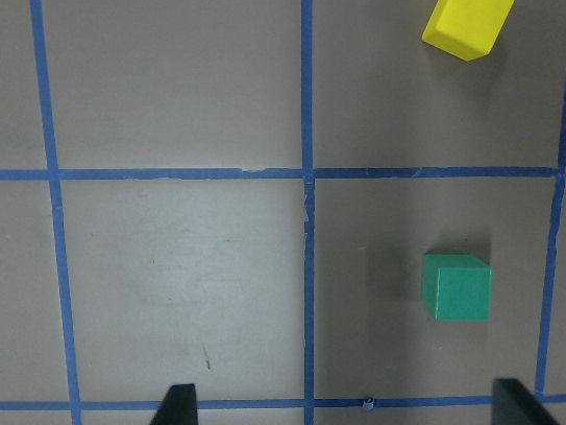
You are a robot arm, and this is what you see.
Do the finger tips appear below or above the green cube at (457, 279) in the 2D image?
The finger tips appear below the green cube at (457, 279) in the 2D image.

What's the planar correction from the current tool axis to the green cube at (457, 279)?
The alignment correction needed for the green cube at (457, 279) in gripper coordinates is 12.1cm to the right and 2.7cm down.

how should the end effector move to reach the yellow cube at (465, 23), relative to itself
The yellow cube at (465, 23) is 11.5cm to the right, 18.6cm up and 24.9cm forward.

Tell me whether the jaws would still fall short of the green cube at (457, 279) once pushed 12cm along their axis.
Yes

